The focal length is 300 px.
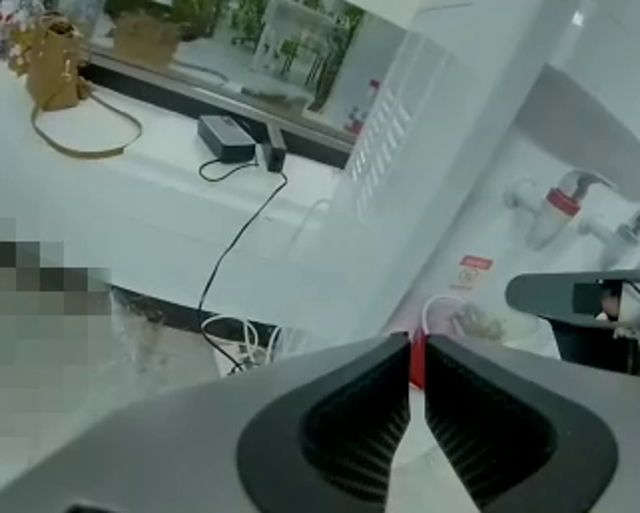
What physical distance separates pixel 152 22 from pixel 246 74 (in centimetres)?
30.0

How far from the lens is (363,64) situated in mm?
773

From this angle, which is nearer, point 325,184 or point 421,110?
point 421,110

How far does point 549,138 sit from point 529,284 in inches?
4.46

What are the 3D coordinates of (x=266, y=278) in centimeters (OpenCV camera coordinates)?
(-10.7, 4.4, 62.4)

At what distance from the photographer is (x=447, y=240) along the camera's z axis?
23.3 centimetres

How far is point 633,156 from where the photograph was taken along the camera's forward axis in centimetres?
14.8

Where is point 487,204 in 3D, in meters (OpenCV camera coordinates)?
(0.132, -0.039, 0.211)

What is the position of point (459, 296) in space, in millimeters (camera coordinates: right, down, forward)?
(134, 43, 276)

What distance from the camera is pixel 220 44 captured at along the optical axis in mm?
732

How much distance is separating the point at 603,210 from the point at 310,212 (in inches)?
18.12

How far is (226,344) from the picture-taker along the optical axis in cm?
74.9

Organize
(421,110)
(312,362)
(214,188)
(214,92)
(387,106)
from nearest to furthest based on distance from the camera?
(312,362), (421,110), (387,106), (214,188), (214,92)

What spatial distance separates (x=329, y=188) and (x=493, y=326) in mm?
448

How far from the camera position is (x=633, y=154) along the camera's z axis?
0.146m

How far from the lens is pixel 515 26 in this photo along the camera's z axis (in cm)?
10.5

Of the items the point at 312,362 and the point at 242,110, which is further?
the point at 242,110

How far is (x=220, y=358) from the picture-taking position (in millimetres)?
709

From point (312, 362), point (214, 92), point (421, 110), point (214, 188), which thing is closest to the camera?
point (312, 362)

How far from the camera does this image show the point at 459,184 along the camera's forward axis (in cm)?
16.5

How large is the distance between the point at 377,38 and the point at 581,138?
777 mm

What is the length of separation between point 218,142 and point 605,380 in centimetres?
63.6
